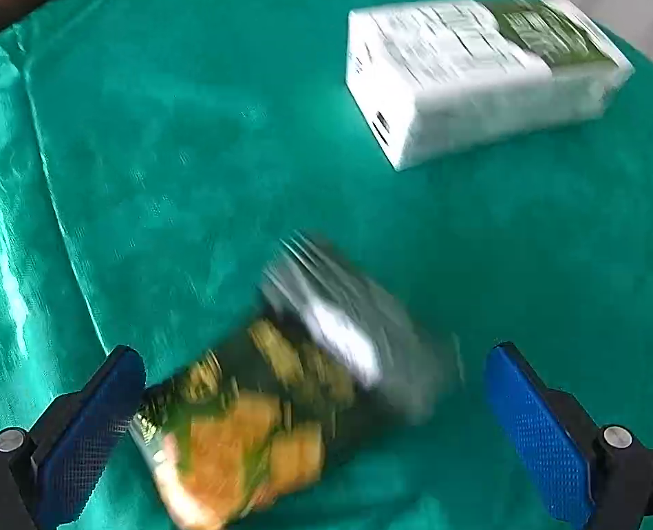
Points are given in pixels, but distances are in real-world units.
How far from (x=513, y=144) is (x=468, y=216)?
0.148 feet

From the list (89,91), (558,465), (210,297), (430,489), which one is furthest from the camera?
(89,91)

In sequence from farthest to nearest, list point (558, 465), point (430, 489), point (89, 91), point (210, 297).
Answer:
point (89, 91) → point (210, 297) → point (430, 489) → point (558, 465)

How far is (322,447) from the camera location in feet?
0.334

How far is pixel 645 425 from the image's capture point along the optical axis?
11.3 cm

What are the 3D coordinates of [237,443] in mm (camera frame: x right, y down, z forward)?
(-22, 45, 97)

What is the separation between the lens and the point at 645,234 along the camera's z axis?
0.475 ft

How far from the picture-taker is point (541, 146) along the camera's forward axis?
0.523 feet

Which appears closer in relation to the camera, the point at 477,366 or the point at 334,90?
the point at 477,366

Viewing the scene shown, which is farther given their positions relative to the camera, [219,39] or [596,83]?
[219,39]

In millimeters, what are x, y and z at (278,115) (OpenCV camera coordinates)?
(-19, -58, 158)

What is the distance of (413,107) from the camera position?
0.404ft

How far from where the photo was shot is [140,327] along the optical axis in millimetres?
123

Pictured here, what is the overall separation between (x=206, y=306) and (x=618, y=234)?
0.161 m

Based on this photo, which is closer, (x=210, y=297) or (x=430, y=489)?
(x=430, y=489)

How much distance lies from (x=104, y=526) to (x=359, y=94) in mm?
177

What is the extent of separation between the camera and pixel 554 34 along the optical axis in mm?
136

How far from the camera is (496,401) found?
0.103 metres

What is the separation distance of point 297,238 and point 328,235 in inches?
0.40

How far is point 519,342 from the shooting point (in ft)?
0.413

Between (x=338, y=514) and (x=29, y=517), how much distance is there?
82mm

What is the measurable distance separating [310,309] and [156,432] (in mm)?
53

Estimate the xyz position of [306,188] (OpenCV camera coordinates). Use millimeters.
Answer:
(-7, -27, 145)
